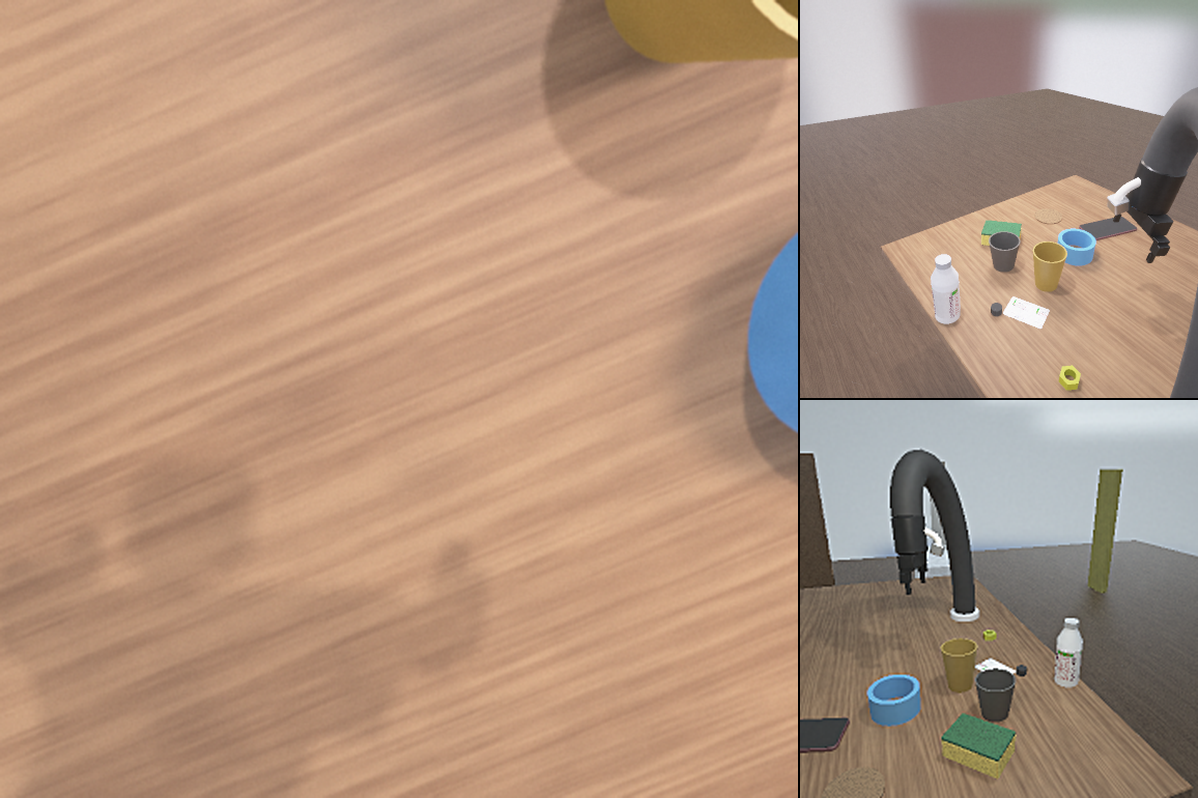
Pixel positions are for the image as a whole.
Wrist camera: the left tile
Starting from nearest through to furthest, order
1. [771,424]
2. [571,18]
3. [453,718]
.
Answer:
[571,18]
[771,424]
[453,718]

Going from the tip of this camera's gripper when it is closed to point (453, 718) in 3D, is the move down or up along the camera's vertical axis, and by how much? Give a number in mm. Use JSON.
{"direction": "down", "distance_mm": 109}

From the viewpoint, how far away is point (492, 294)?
264 millimetres

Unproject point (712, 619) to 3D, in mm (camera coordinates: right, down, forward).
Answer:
(129, 91, 310)

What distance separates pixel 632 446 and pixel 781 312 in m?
0.07

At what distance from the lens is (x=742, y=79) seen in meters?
0.25

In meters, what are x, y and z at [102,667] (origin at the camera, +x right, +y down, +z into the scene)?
(-0.115, 0.104, 0.293)

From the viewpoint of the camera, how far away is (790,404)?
0.859 ft

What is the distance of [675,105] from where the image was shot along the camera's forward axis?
0.25 meters

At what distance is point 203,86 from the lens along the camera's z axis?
0.781 feet

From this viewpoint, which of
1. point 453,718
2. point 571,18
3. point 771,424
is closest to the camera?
point 571,18

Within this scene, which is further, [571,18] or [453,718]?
[453,718]

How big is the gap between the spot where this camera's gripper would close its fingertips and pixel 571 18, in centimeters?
22.0

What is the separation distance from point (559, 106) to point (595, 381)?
9.6 centimetres

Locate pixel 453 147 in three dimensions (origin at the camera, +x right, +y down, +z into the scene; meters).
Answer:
(0.018, -0.083, 0.249)

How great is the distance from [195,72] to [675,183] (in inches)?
6.42

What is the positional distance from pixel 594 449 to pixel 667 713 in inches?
5.03

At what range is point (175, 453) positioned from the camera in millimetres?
271

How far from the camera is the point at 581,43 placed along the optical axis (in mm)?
244

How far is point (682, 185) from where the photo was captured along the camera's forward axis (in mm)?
259

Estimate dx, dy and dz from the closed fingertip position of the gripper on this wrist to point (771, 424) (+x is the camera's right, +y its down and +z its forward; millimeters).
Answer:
(142, -14, 201)

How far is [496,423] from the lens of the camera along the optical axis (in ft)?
0.91

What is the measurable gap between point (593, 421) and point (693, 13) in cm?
14.1

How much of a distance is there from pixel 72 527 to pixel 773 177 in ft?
0.91

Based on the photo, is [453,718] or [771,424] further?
[453,718]
